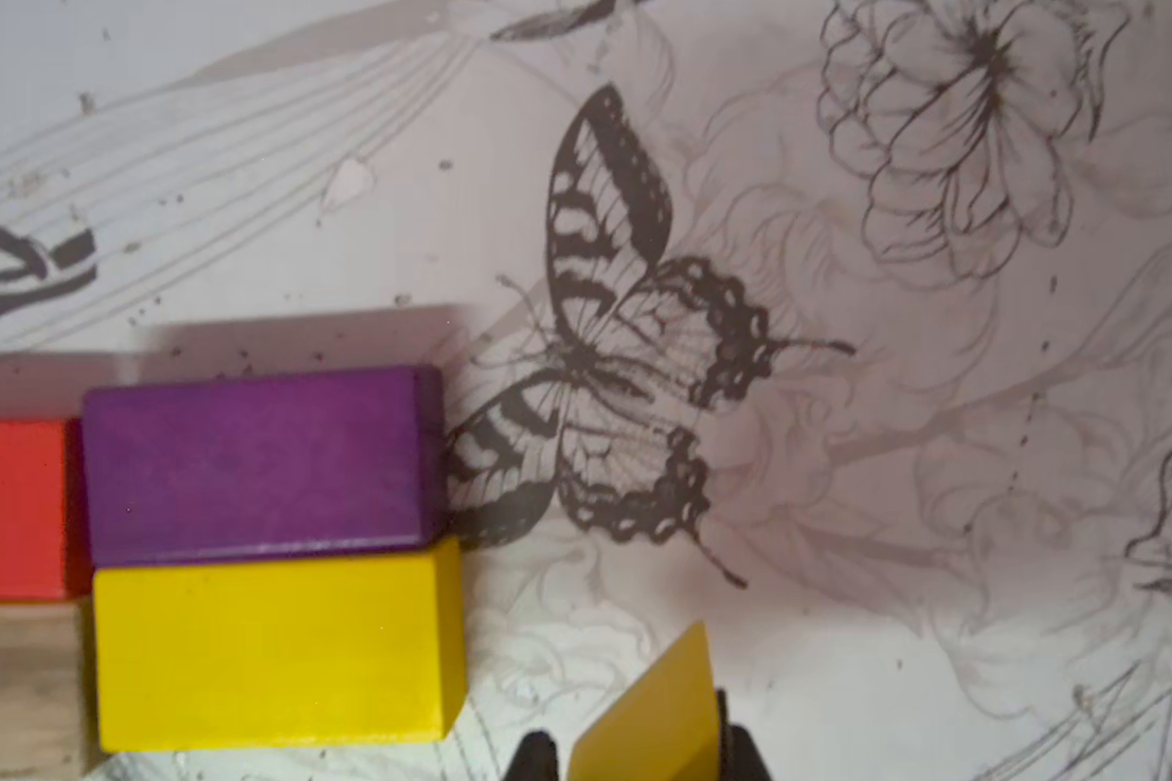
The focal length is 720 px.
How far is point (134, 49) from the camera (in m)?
0.14
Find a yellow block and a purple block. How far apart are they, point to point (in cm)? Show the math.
Yellow block: pixel (280, 650), depth ≈ 12.3 cm
Purple block: pixel (293, 465), depth ≈ 12.2 cm
Difference across the image ≈ 3.0 cm
Depth difference = 12.3 - 12.2 = 0.1 cm
Total distance = sqrt(difference across the image^2 + depth difference^2) = sqrt(3.0^2 + 0.1^2) = 3.0 cm
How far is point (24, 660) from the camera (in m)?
0.12
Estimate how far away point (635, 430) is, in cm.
13.5
